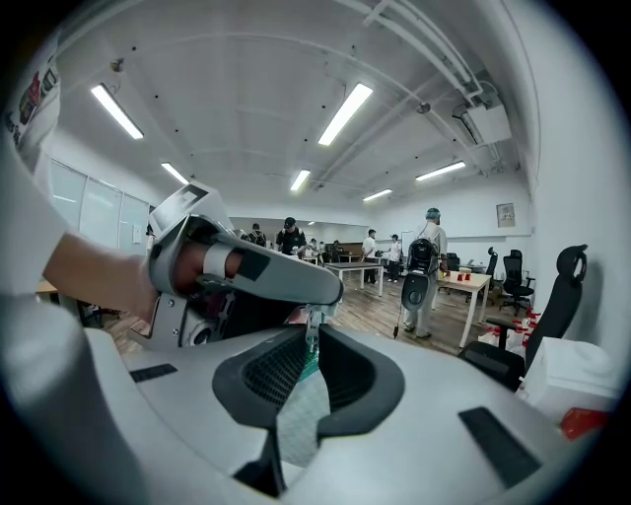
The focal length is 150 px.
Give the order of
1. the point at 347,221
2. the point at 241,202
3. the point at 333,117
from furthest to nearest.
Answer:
the point at 347,221 > the point at 241,202 > the point at 333,117

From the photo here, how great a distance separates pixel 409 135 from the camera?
242.3 centimetres

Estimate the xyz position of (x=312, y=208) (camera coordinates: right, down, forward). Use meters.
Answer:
(-0.001, -1.697, 5.796)

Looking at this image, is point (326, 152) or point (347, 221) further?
point (347, 221)

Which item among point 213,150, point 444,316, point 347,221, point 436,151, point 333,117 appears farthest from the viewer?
point 347,221

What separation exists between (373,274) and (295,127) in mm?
4772

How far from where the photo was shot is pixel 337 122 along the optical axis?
170.2 centimetres

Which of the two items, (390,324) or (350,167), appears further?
(350,167)

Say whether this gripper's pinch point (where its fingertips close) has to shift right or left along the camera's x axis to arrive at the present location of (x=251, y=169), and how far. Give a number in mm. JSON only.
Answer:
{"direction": "left", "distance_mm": 2023}

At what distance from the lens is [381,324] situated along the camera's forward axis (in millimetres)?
2089

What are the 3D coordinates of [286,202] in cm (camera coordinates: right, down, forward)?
(-98.3, -185.6, 549.6)

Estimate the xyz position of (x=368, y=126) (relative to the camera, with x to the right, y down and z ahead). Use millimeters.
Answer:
(1183, -2620, 2477)

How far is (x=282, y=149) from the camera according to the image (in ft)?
11.722

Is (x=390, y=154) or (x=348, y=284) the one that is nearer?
(x=390, y=154)

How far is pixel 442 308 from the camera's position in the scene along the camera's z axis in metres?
2.329

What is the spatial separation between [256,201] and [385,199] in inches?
210.32

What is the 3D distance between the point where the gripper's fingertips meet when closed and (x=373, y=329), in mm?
2329

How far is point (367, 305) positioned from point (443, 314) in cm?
149.9

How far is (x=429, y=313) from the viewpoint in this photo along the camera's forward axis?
1577 millimetres

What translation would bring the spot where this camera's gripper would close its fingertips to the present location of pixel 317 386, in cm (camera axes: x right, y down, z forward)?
(2.4, 32.7, 22.6)

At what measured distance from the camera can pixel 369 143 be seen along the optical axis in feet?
9.041

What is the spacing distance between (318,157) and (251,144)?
1887 mm

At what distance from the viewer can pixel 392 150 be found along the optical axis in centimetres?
306.3

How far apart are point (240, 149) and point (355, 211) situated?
16.557 feet

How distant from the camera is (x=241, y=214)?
5072 millimetres

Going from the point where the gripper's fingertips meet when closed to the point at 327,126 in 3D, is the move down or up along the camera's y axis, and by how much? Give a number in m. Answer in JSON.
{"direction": "up", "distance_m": 1.884}

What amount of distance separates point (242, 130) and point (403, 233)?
6.091 metres
